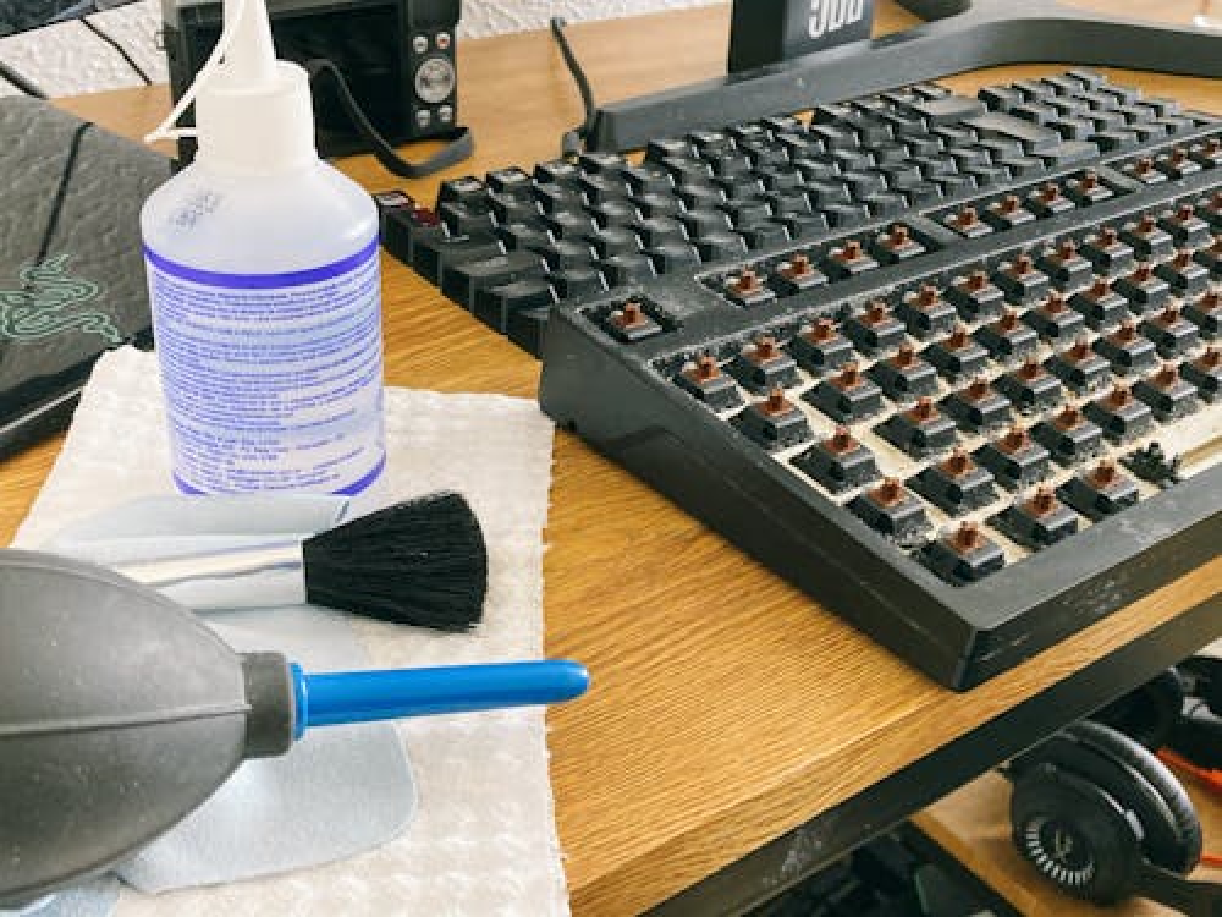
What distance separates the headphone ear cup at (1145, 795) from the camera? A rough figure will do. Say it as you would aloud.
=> Eighty-four centimetres
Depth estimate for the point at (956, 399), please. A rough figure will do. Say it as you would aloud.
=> Sixty centimetres
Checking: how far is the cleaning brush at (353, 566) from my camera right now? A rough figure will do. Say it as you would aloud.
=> Fifty-five centimetres
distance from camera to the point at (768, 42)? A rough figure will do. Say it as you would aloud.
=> Eighty-nine centimetres
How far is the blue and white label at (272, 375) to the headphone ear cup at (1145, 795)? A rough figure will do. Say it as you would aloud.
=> Forty-four centimetres
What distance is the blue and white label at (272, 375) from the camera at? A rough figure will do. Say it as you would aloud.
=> Fifty-five centimetres
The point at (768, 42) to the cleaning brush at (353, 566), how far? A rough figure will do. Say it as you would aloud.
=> Forty-one centimetres
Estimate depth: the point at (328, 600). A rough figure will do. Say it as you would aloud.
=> Fifty-five centimetres
